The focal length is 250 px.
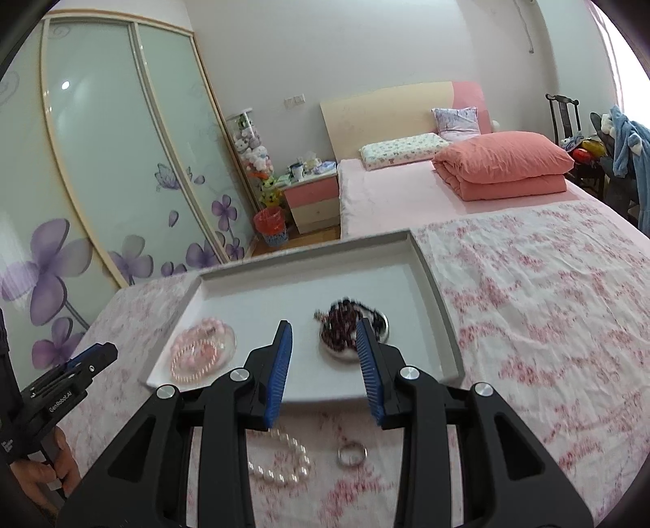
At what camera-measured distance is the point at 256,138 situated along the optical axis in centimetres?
190.5

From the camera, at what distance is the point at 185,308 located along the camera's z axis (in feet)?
1.086

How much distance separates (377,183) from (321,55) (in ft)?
4.424

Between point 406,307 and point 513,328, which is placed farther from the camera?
point 406,307

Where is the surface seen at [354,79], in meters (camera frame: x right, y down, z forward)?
(0.253, -1.571, 1.712)

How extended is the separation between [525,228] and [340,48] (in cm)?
218.5

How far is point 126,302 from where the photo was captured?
1.567ft

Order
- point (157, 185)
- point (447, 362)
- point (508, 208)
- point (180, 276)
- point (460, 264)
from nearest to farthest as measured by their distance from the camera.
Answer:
point (447, 362), point (460, 264), point (180, 276), point (508, 208), point (157, 185)

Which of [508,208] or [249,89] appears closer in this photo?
[508,208]

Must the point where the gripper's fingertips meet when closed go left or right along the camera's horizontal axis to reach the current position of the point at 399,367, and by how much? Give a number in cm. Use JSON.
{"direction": "right", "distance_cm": 2.6}

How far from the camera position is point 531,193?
0.861m

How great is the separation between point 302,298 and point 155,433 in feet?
0.868

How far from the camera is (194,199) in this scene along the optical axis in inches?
58.71

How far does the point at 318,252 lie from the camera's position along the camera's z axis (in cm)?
34.2

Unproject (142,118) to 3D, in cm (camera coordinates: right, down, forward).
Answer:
(-111.4, -88.7, 102.8)

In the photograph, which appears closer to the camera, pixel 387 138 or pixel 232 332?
pixel 232 332

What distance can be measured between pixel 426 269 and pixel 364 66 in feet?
7.198

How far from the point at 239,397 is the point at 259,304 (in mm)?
263

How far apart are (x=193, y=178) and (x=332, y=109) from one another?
1257 mm

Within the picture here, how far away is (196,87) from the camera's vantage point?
155.2cm

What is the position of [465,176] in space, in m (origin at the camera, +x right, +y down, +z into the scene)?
(0.620, -0.383, 0.931)

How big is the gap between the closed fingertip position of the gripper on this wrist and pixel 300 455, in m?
0.112

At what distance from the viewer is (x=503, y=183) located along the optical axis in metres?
0.885

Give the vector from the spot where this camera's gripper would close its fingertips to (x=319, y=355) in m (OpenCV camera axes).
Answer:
(-0.006, 0.053, 0.105)

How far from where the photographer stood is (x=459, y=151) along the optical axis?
0.979 m

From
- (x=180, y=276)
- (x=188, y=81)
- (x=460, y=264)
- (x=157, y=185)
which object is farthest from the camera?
(x=188, y=81)

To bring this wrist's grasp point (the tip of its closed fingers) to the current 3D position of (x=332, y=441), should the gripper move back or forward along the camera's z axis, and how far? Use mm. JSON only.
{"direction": "forward", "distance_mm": 30}
